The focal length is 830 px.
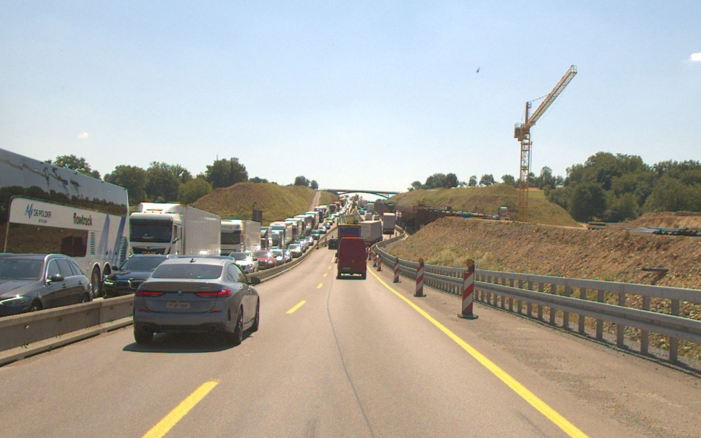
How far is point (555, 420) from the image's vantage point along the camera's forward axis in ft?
25.7

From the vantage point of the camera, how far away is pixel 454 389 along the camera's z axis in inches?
385

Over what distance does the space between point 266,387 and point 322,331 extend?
7565 mm

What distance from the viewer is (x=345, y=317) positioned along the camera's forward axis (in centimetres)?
2146

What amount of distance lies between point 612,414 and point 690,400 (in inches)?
62.1

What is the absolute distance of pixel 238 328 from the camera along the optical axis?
13320mm

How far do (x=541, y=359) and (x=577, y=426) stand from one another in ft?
17.6

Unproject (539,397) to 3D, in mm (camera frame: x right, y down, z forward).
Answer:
(2141, 1926, 9250)

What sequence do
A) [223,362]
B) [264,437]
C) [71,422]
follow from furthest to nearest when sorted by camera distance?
[223,362], [71,422], [264,437]

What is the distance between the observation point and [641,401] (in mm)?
9109

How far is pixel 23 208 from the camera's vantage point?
71.8 feet

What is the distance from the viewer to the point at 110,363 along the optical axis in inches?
462

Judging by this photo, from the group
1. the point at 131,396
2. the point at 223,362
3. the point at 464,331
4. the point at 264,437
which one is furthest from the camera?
the point at 464,331

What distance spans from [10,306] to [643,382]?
1043 centimetres

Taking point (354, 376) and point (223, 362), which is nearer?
point (354, 376)

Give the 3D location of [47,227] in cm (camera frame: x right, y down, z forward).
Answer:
(-852, 24, 2358)

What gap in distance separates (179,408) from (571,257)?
40.3 meters

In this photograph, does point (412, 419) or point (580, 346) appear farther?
point (580, 346)

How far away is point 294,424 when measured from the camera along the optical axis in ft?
24.7

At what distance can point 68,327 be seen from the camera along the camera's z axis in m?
13.9

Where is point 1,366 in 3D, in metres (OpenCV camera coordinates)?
(-4.58, 1.84, 10.95)

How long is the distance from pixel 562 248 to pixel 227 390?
43348 millimetres
